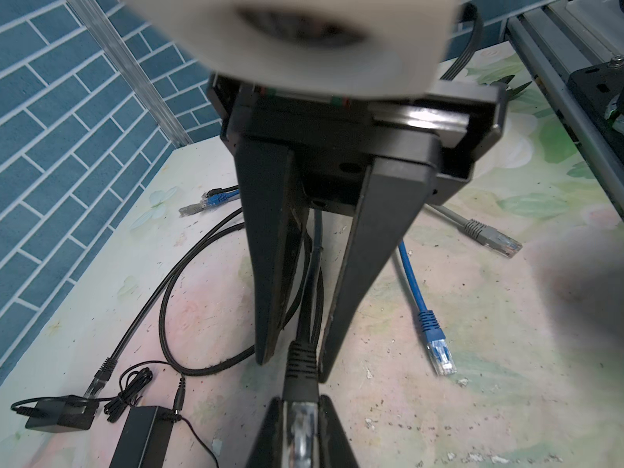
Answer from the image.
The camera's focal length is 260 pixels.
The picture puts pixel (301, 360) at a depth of 9.6 cm.
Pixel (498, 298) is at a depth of 20.8 cm.
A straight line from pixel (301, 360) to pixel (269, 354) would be 1.7 cm long.
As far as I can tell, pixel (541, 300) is 19.8 cm from the camera.
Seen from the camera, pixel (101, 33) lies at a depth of 55.4 cm.
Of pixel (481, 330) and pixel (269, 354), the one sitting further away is pixel (481, 330).
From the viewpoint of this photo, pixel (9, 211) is 39.7 cm away.
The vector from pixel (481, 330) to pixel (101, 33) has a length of 80.7 cm.
